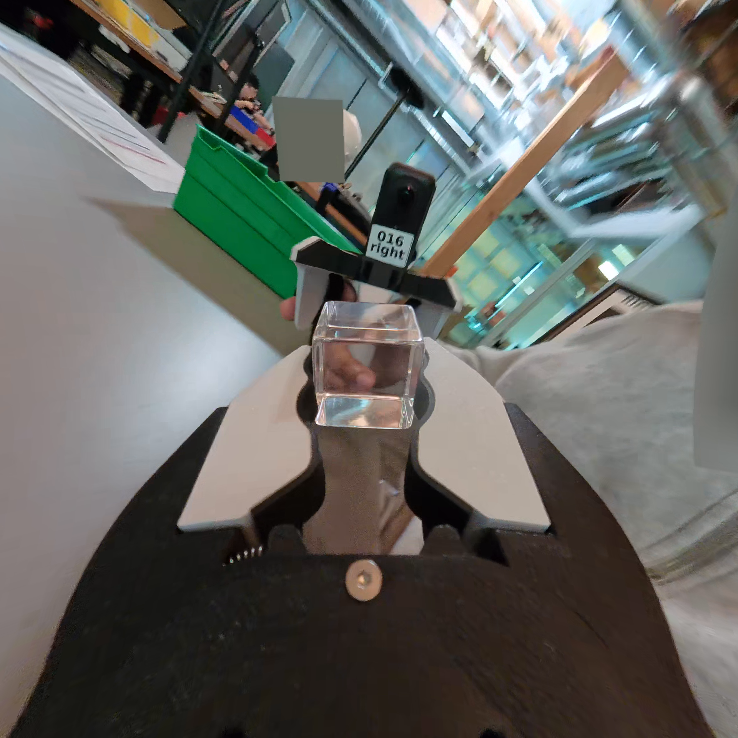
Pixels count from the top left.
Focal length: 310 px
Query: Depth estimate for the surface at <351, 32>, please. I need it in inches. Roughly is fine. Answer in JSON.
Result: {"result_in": 193}
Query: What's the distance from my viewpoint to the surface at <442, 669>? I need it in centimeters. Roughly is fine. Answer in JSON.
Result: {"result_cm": 4}
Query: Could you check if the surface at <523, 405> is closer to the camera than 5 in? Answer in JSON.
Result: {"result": false}
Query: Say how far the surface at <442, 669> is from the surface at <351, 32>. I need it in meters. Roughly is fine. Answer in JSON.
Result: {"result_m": 7.26}
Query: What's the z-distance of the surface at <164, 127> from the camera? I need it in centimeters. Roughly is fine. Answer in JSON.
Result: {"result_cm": 92}
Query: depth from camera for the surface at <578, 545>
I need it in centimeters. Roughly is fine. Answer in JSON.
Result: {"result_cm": 6}
